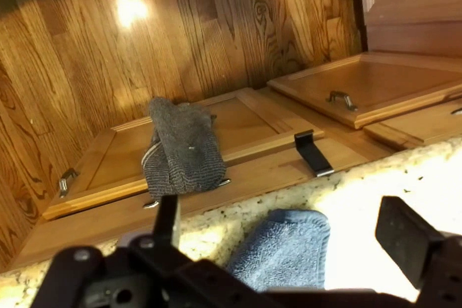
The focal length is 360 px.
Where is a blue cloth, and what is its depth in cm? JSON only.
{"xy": [276, 260], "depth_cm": 39.1}
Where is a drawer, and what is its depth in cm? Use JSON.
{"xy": [371, 86], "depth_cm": 78.9}
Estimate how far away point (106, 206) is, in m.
0.553
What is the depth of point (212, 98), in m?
1.158
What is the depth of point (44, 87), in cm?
120.2
